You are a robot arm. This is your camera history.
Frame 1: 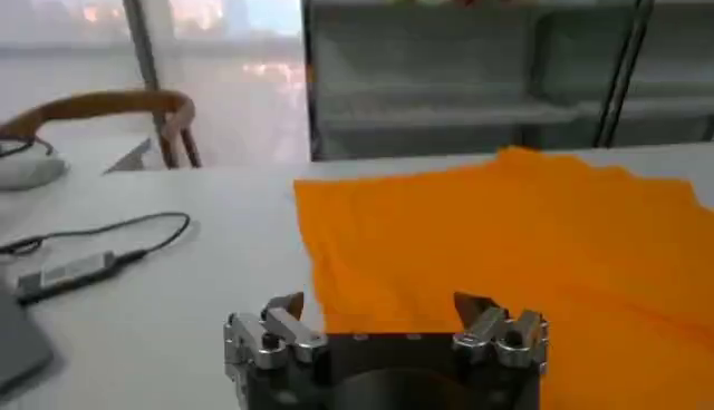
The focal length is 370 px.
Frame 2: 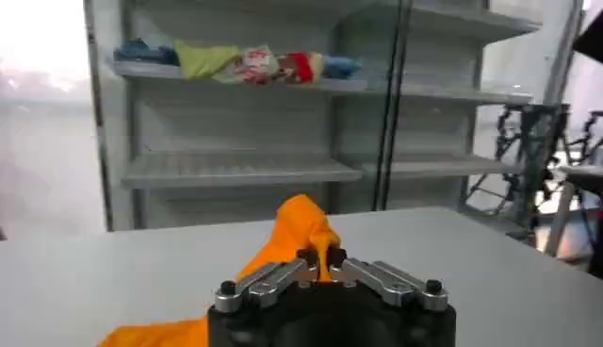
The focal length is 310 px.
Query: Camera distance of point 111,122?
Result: The distance between the lens and point 111,122 is 969 millimetres.
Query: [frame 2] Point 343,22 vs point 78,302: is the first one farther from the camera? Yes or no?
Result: Yes
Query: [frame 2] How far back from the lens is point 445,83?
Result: Point 445,83 lies at roughly 1655 millimetres from the camera.
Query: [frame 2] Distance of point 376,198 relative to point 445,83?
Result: distance from point 445,83 to point 376,198 is roughly 853 millimetres
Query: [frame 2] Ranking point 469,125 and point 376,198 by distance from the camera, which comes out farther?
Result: As for point 469,125 and point 376,198, the farther away is point 469,125.
